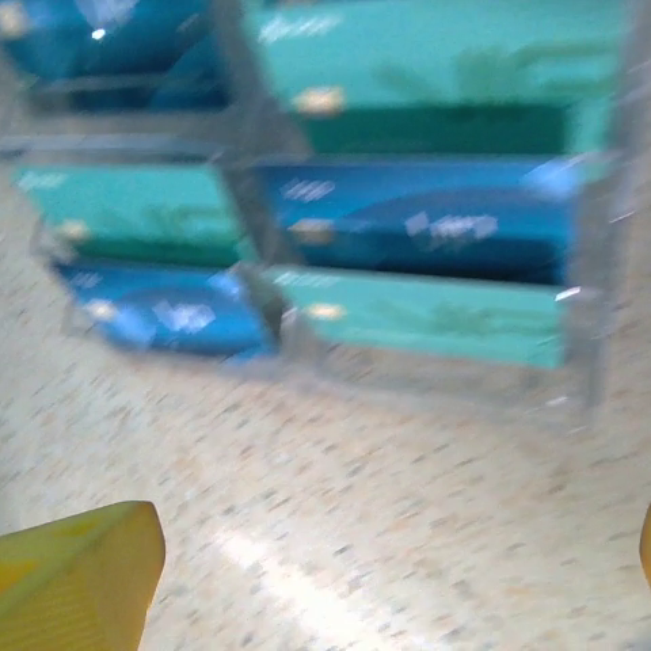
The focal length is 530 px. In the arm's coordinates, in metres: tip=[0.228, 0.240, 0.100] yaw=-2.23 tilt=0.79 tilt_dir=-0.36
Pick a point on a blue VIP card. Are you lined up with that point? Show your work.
Blue VIP card: pixel (198, 312)
Going straight down, the gripper lands at: (477, 508)
Offset right in the image ~ -0.091 m
Offset up in the image ~ 0.066 m
Image right, in the arm's axes = (cos(yaw), sin(yaw)) = (cos(-2.23), sin(-2.23)) = (-0.612, -0.790)
Image up, in the arm's axes = (-sin(yaw), cos(yaw)) = (0.790, -0.612)
Move = offset right * image right + offset up * image up = -0.091 * (-0.612, -0.790) + 0.066 * (0.790, -0.612) = (0.108, 0.031) m
New position = tip + move = (0.228, 0.240) + (0.108, 0.031) = (0.336, 0.271) m
Distance to move = sqrt(0.108**2 + 0.031**2) = 0.112 m
Lined up (within 0.02 m)? 0.112 >= 0.02, so no
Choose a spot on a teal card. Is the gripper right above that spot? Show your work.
Teal card: pixel (464, 319)
Going straight down, the gripper lands at: (477, 508)
Offset right in the image ~ 0.005 m (measured parallel to the ground, though from here the point appears left of the landing spot)
Offset up in the image ~ 0.054 m
Image right, in the arm's axes = (cos(yaw), sin(yaw)) = (cos(-2.23), sin(-2.23)) = (-0.612, -0.790)
Image up, in the arm's axes = (-sin(yaw), cos(yaw)) = (0.790, -0.612)
Move = offset right * image right + offset up * image up = 0.005 * (-0.612, -0.790) + 0.054 * (0.790, -0.612) = (0.040, -0.037) m
New position = tip + move = (0.228, 0.240) + (0.040, -0.037) = (0.268, 0.203) m
Distance to move = sqrt(0.040**2 + (-0.037)**2) = 0.054 m
Lined up (within 0.02 m)? 0.054 >= 0.02, so no
